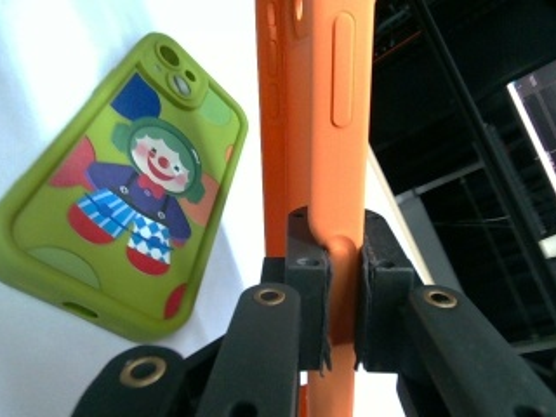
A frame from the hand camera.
Prompt: Compare the point at (473, 179) with the orange phone case near (315, 131): which one is closer to the camera?
Options: the point at (473, 179) | the orange phone case near (315, 131)
Response: the orange phone case near (315, 131)

Prompt: distance camera the point at (32, 242)
Options: 5 inches | 3 inches | 9 inches | 1 inch
Response: 5 inches

Prompt: In this picture, how far from the camera is the point at (390, 275)?
Options: 12 inches | 6 inches | 3 inches
Response: 3 inches

Prompt: Is it the case that the point at (306, 346) lies farther from the camera than the point at (395, 73)?
Options: Yes | No
Response: No

Prompt: What's the distance between the point at (395, 73) and the orange phone case near (315, 131)?
Options: 30 inches | 64 inches
Response: 64 inches

